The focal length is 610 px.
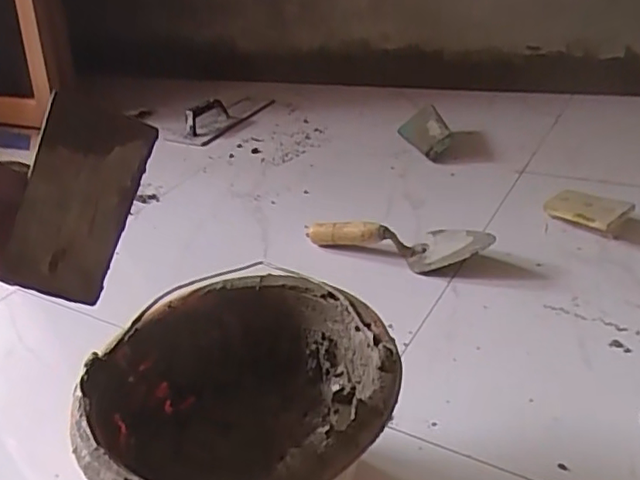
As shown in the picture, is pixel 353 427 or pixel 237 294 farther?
pixel 237 294

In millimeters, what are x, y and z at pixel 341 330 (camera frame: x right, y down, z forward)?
(19, 81, 541)

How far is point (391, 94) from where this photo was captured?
146.8cm

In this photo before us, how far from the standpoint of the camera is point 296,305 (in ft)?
1.874

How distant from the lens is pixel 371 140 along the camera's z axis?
123.8 cm

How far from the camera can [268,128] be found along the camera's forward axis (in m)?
1.337

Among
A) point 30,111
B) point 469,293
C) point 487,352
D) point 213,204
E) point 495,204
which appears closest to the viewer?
point 487,352

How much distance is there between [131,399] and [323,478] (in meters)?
0.228

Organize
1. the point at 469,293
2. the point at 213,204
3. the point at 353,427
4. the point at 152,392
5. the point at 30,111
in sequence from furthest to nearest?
1. the point at 30,111
2. the point at 213,204
3. the point at 469,293
4. the point at 152,392
5. the point at 353,427

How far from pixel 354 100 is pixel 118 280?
72.8 centimetres

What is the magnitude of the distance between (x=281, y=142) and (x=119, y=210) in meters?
0.837

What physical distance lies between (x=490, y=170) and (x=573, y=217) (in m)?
0.224

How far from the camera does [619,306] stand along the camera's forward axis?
0.740 m

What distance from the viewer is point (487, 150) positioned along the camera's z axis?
1.093 metres

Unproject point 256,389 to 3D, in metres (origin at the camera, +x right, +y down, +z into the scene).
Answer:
(-0.061, 0.143, 0.583)

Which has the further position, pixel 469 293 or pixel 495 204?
pixel 495 204

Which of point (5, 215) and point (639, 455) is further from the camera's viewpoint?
point (639, 455)

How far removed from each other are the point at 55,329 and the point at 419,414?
1.783ft

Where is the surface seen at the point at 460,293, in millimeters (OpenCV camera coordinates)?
(184, 69, 795)

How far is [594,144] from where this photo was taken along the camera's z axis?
1164 mm

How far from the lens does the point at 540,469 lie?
0.558 metres

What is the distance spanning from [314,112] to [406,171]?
1.211 ft

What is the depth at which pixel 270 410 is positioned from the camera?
1.899ft
